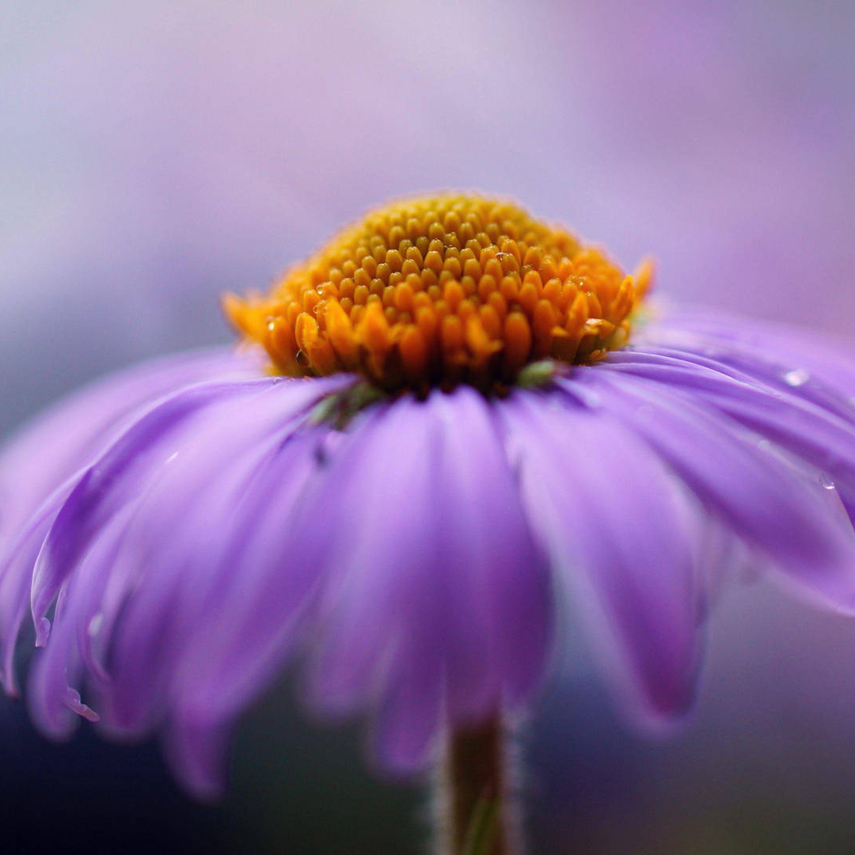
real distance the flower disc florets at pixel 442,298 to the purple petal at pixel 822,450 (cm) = 1.8
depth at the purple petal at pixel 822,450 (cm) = 4.2
